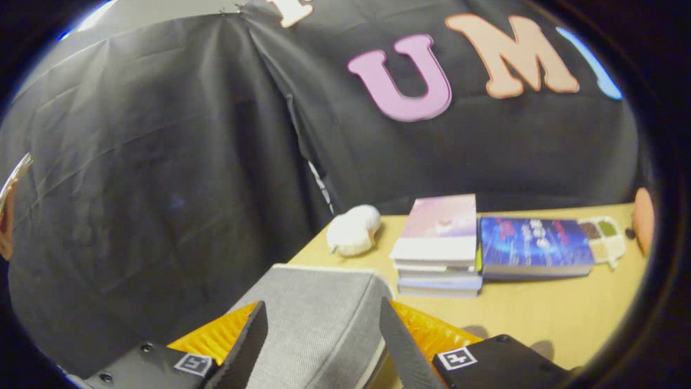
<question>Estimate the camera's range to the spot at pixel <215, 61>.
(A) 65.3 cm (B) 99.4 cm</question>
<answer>(A) 65.3 cm</answer>
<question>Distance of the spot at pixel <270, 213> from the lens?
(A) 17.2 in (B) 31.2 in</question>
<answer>(B) 31.2 in</answer>
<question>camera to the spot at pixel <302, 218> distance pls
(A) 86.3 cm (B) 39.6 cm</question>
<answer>(A) 86.3 cm</answer>
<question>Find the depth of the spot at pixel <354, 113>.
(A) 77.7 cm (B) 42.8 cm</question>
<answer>(A) 77.7 cm</answer>
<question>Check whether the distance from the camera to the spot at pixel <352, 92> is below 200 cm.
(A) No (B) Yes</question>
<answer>(B) Yes</answer>
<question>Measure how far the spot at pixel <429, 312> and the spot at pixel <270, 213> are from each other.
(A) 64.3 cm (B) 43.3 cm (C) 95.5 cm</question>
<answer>(A) 64.3 cm</answer>
